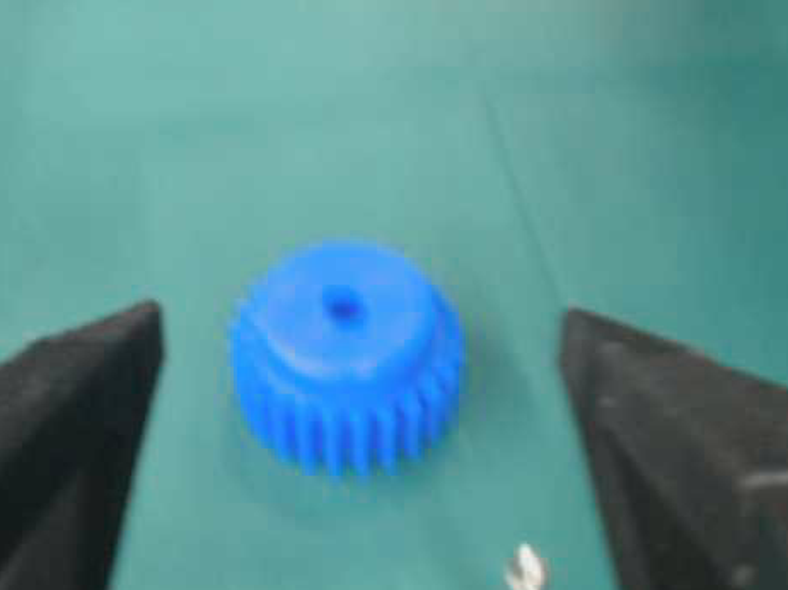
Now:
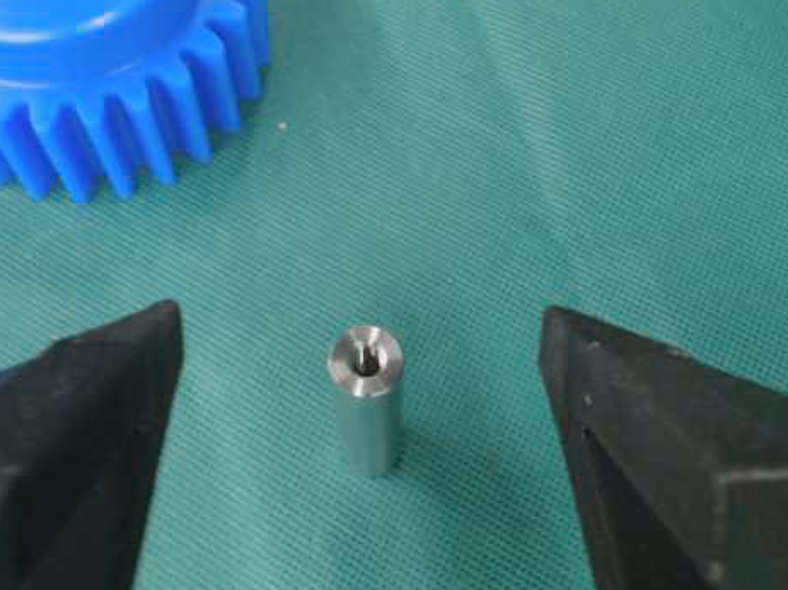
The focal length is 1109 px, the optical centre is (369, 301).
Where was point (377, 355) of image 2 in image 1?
[531, 578]
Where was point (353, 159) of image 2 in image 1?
[507, 468]
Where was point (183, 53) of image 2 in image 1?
[414, 388]
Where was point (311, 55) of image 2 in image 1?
[483, 398]
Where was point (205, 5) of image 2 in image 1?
[430, 362]
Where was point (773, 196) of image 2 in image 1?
hidden
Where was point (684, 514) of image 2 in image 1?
on the gripper
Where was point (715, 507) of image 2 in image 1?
on the gripper
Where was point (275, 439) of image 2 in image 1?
out of view
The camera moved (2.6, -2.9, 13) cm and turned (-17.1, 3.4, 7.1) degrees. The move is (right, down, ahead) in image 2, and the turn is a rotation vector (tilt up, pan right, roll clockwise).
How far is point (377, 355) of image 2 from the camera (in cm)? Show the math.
Same point in image 1: (531, 578)
Lens distortion: small
Without the rotation = (531, 578) rotated by (17.1, -3.4, -7.1) degrees = (472, 224)
Parallax in y = 224 - 355 = -131 px
Pixels from centre = 224 - 301 = -77 px
Depth = (focal length × move down - pixels from centre × move ahead) / parallax = (1109 × (-2.9) - (-77) × 13) / (-131) = (-3216.1 - (-1001)) / (-131) = -2215.1 / (-131) = 16.9 cm
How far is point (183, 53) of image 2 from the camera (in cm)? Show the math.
Same point in image 1: (414, 388)
Lens distortion: small
Without the rotation = (414, 388) rotated by (17.1, -3.4, -7.1) degrees = (338, 51)
Parallax in x = 338 - 183 = 155 px
Pixels from centre = 338 - 369 = -31 px
Depth = (focal length × move right - pixels from centre × move ahead) / parallax = (1109 × 2.6 - (-31) × 13) / 155 = (2883.4 - (-403)) / 155 = 3286.4 / 155 = 21.2 cm
